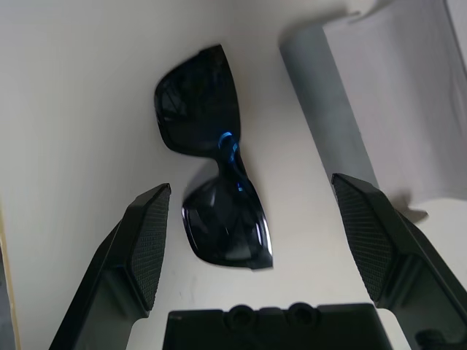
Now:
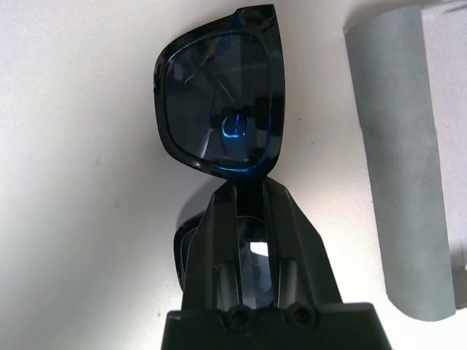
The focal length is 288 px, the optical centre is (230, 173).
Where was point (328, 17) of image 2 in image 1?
[265, 38]
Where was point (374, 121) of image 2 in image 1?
[310, 104]
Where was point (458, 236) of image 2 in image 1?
[391, 181]
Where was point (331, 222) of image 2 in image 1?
[293, 182]
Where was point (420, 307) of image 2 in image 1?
hidden
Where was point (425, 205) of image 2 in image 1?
[353, 156]
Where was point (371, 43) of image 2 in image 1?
[296, 52]
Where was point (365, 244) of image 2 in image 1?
[322, 196]
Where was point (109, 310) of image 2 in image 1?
hidden
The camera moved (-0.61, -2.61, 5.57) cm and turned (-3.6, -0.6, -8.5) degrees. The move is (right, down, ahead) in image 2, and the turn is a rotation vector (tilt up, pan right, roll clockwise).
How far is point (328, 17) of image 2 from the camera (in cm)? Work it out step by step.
Same point in image 1: (265, 38)
Lens distortion: small
Without the rotation = (265, 38) rotated by (3.6, 0.6, 8.5) degrees = (291, 22)
Parallax in x = 291 − 328 = -37 px
Pixels from centre = 291 − 230 = 61 px
Depth = (focal length × move right − pixels from centre × move ahead) / parallax = (288 × (-0.61) − 61 × 5.57) / (-37) = (-175.68 − 339.77) / (-37) = -515.45 / (-37) = 13.9 cm
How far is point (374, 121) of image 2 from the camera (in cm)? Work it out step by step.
Same point in image 1: (310, 104)
Lens distortion: small
Without the rotation = (310, 104) rotated by (3.6, 0.6, 8.5) degrees = (325, 98)
Parallax in x = 325 − 374 = -49 px
Pixels from centre = 325 − 230 = 95 px
Depth = (focal length × move right − pixels from centre × move ahead) / parallax = (288 × (-0.61) − 95 × 5.57) / (-49) = (-175.68 − 529.15) / (-49) = -704.83 / (-49) = 14.4 cm
